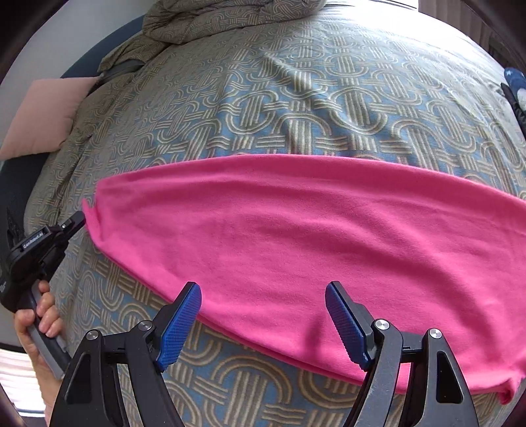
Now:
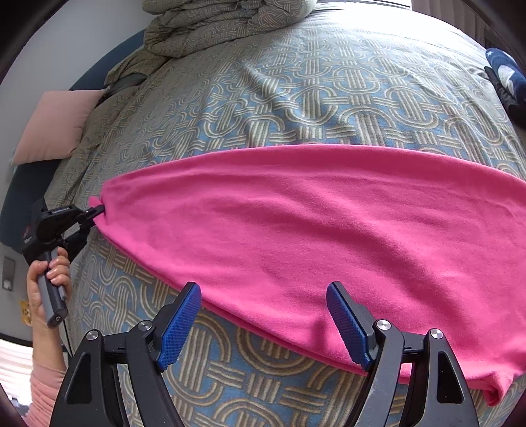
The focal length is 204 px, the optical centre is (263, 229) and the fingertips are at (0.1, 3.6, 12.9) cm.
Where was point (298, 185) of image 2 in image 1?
[365, 209]
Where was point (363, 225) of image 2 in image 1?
[432, 258]
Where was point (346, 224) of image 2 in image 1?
[416, 257]
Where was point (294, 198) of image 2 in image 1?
[361, 224]
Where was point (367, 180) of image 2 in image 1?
[430, 209]
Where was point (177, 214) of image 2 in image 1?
[203, 232]
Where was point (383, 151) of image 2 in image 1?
[443, 179]
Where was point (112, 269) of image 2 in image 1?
[116, 292]
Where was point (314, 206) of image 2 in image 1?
[384, 235]
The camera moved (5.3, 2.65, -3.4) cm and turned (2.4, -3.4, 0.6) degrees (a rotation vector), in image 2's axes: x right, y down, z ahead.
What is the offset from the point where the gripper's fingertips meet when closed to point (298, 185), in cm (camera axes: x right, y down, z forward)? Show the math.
Match in image 1: (365, 209)
Lens distortion: too large to triangulate
Depth: about 16.3 cm
Right of the camera = (x - centre x) * depth / focal length = (298 - 263) * 16.3 / 204 = 2.8 cm
Down from the camera = (y - centre y) * depth / focal length = (185 - 229) * 16.3 / 204 = -3.5 cm
Offset = (right, down, depth) - fingertips = (2.8, -3.5, 16.3) - (0.1, 3.6, 12.9) = (2.7, -7.1, 3.4) cm
If I closed now, would that point be between the fingertips? no
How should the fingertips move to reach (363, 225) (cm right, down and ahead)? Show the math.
Match in image 1: (432, 258)
Lens distortion: too large to triangulate
Depth: about 12.9 cm
Right of the camera: about 6.9 cm
Down from the camera: about -0.3 cm
Offset = (right, down, depth) - fingertips = (6.9, -0.3, 12.9) - (0.1, 3.6, 12.9) = (6.8, -3.9, 0.0) cm
If I closed now, would that point be between the fingertips? no
